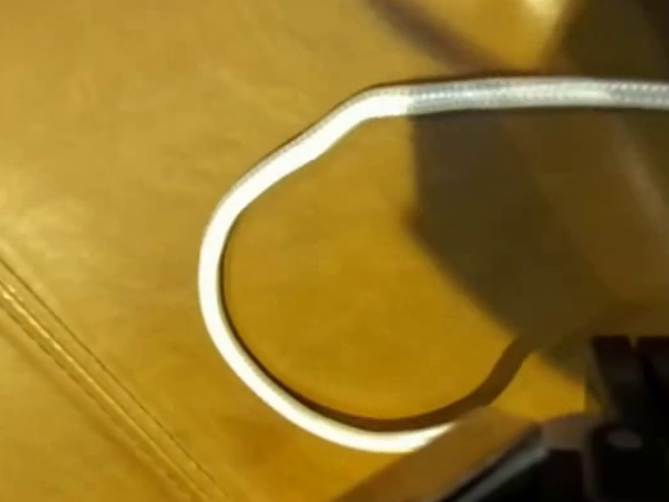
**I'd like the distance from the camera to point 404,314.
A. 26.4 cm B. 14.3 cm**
A.

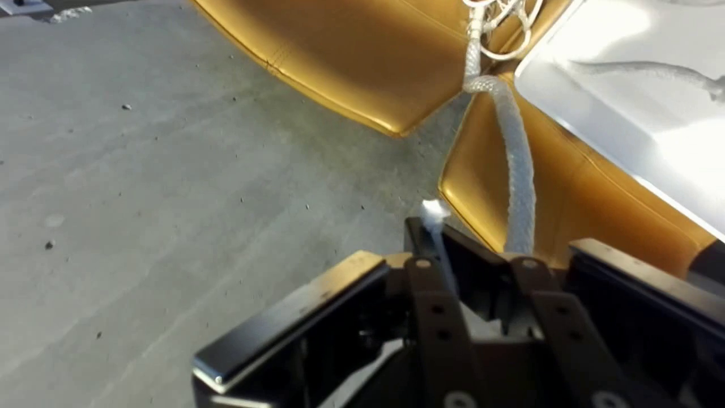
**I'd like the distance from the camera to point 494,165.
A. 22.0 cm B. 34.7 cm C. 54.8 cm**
C.

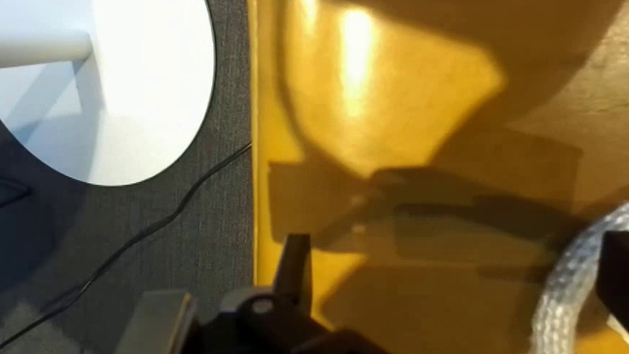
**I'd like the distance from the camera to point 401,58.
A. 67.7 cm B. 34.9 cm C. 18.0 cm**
C.

